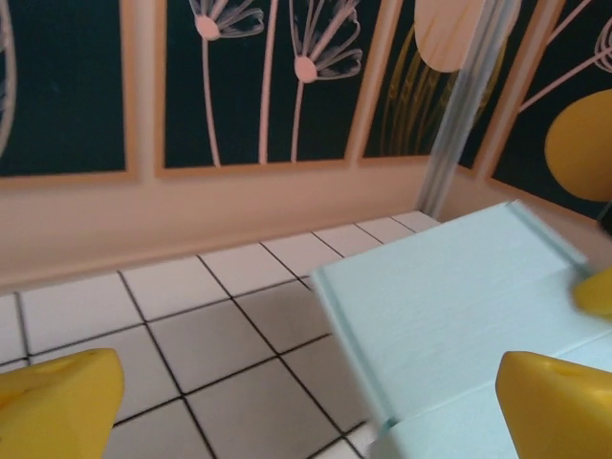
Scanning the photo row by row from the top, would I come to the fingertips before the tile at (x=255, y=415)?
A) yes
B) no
A
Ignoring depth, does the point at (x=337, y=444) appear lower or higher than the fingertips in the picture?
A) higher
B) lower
B
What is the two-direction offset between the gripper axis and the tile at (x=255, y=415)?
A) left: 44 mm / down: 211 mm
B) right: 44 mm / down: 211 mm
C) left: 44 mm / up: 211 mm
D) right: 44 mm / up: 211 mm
A
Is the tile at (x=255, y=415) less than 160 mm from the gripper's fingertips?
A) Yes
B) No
B
